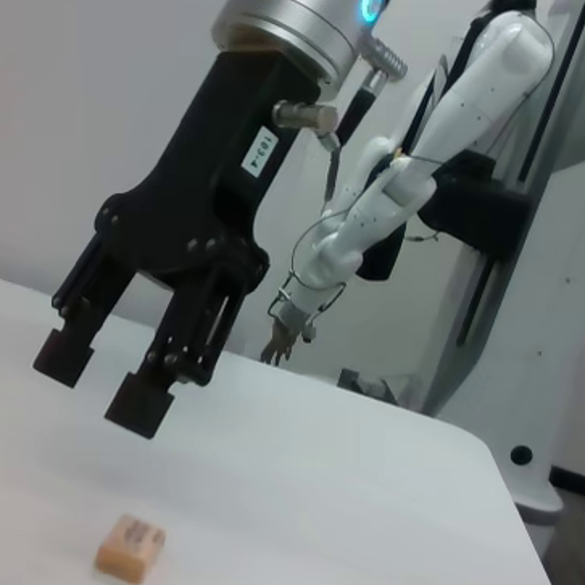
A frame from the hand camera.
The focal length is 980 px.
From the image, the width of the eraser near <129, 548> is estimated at 23 mm.
